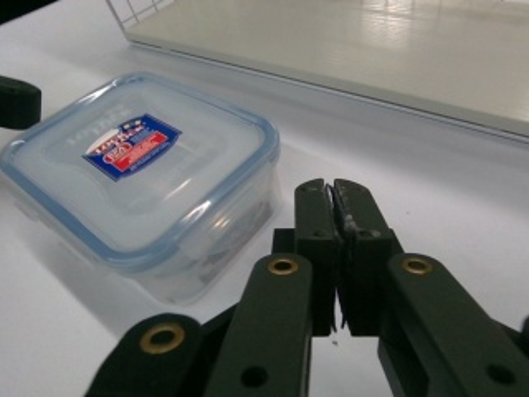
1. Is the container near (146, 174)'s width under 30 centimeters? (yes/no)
Yes.
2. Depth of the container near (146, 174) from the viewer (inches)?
Roughly 5.8 inches.
